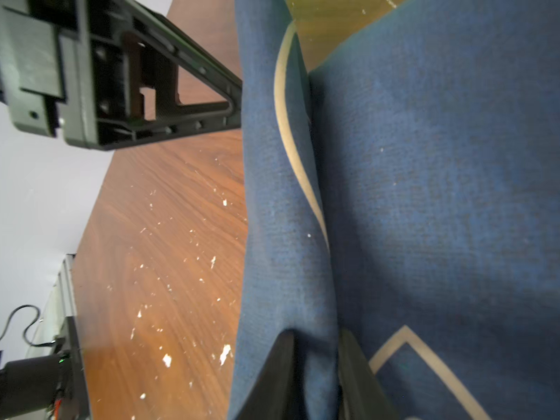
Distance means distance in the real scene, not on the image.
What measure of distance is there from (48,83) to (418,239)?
0.570ft

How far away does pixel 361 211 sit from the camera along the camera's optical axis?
0.11 m

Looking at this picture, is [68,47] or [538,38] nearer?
[538,38]

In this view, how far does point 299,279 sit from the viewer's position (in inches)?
3.53

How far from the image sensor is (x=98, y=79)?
0.12m

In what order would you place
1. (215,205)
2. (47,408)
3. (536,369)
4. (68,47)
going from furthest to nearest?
(47,408) > (215,205) > (68,47) > (536,369)

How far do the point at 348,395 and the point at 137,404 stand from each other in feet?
0.89

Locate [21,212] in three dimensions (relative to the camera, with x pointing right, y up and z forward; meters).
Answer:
(-0.525, -0.004, 0.519)

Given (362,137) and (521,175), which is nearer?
(521,175)

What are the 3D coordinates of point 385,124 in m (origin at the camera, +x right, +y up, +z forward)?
(0.049, 0.036, 0.104)

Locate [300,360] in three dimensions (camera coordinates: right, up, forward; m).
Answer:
(0.008, -0.049, 0.081)

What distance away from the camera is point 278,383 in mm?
66

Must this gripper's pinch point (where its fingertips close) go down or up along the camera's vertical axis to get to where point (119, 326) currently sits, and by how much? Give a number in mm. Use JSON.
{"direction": "down", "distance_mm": 85}

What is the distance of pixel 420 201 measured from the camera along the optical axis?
3.61 inches

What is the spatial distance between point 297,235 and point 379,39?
0.10 metres

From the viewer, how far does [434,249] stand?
8.8 cm

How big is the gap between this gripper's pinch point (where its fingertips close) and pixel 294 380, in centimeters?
2.2

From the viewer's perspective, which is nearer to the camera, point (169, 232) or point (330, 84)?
point (330, 84)

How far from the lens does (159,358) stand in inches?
9.14

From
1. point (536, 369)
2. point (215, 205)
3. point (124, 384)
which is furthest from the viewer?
point (124, 384)

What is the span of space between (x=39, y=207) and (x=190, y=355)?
1.821 feet

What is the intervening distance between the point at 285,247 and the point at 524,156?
0.293 feet

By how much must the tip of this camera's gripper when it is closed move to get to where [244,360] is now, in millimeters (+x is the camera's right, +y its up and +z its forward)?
(-24, -17, 21)

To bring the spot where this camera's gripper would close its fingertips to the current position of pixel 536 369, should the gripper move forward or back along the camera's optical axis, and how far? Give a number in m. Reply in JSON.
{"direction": "back", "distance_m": 0.025}

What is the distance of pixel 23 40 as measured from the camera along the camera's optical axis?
10.7 centimetres

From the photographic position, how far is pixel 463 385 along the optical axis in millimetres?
78

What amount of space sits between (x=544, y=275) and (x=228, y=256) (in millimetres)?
181
